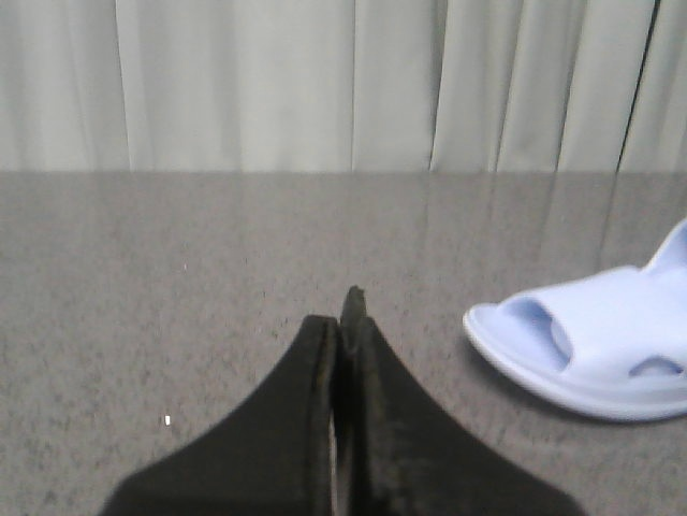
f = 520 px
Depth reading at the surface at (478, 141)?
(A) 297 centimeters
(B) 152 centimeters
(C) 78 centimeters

(C) 78 centimeters

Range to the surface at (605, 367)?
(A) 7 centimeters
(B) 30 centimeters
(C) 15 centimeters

(B) 30 centimeters

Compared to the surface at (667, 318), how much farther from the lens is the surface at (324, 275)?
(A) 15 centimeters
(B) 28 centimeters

(A) 15 centimeters

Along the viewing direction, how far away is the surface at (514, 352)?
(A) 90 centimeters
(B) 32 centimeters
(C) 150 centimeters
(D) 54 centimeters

(B) 32 centimeters

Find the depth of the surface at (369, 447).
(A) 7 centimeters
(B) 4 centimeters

(A) 7 centimeters

